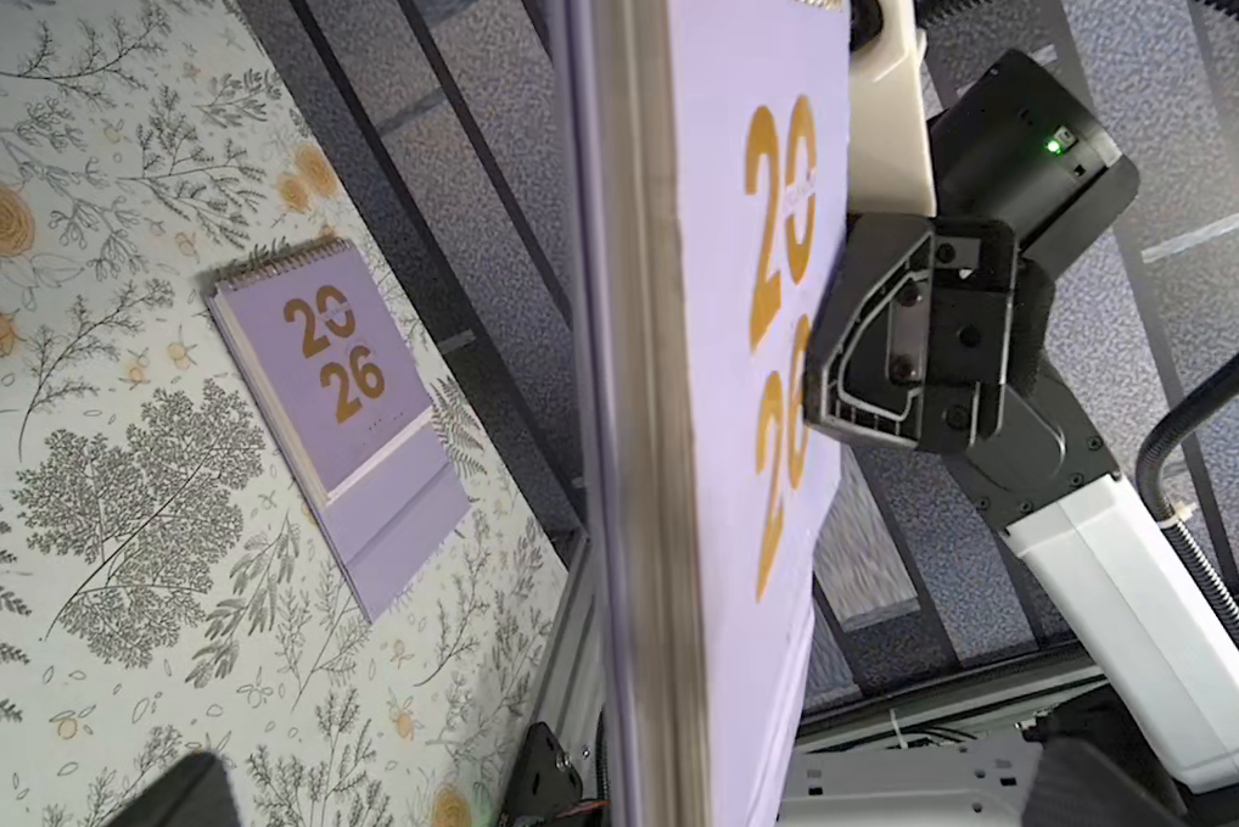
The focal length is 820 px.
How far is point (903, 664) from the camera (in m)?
0.830
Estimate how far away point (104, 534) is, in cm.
37.4
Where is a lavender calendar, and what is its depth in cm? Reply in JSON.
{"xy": [314, 339], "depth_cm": 53.8}
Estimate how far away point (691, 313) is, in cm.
9.0
